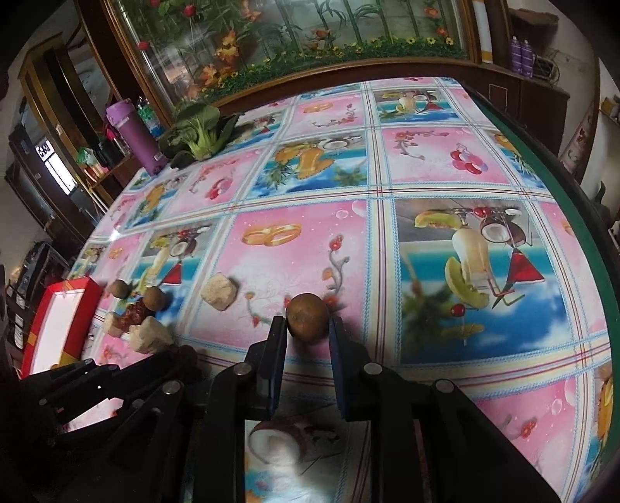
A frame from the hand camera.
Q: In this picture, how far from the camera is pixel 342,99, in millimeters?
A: 346 millimeters
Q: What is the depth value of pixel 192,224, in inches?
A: 9.7 inches
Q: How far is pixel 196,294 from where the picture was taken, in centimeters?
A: 18.1 centimeters
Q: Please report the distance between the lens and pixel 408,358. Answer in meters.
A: 0.110 meters
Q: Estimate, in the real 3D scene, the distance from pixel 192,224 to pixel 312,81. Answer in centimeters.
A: 104.7 centimeters
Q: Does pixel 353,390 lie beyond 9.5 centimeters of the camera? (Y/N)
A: N
